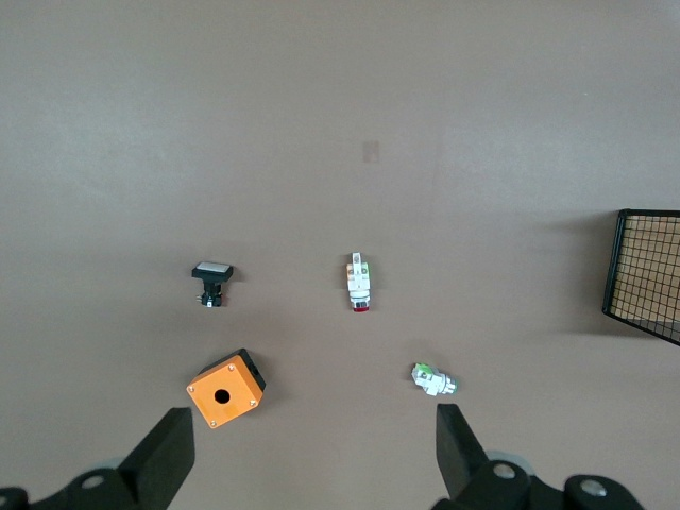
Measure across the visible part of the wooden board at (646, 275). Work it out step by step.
True size ≈ 14.4 cm
Opposite edges: (646, 217), (646, 320)
Apparent size = 320 - 217 = 103 px
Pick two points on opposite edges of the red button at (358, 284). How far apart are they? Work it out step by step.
True size ≈ 8.1 cm
Opposite edges: (358, 253), (358, 310)
Apparent size = 310 - 253 = 57 px
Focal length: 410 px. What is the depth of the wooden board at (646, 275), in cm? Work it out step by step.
Distance = focal length · true size / apparent size = 410 · 14.4 / 103 = 57.3 cm
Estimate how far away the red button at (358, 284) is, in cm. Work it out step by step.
Distance = focal length · true size / apparent size = 410 · 8.1 / 57 = 58.3 cm
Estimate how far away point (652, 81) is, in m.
0.567
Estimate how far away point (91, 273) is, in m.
0.602
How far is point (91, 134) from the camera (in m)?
0.574
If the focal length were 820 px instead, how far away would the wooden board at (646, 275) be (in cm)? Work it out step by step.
Distance = focal length · true size / apparent size = 820 · 14.4 / 103 = 114.6 cm
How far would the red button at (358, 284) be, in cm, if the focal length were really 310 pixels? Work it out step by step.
Distance = focal length · true size / apparent size = 310 · 8.1 / 57 = 44.1 cm
